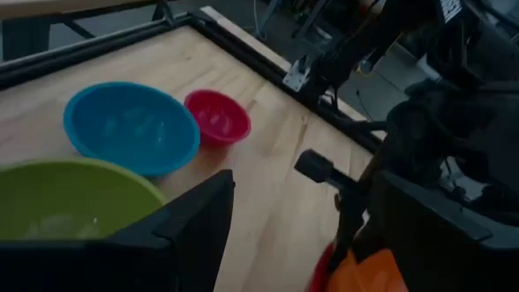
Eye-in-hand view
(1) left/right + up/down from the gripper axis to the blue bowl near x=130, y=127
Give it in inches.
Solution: 8.9 inches left and 2.7 inches down
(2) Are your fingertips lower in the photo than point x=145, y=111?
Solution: Yes
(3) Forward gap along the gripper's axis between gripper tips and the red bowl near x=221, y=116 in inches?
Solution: Roughly 15.9 inches
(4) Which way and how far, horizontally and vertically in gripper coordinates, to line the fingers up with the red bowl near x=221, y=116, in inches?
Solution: 5.0 inches left and 3.5 inches down
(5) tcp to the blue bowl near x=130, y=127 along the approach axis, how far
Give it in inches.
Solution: Roughly 10.9 inches
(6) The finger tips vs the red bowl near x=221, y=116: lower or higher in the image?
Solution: Lower
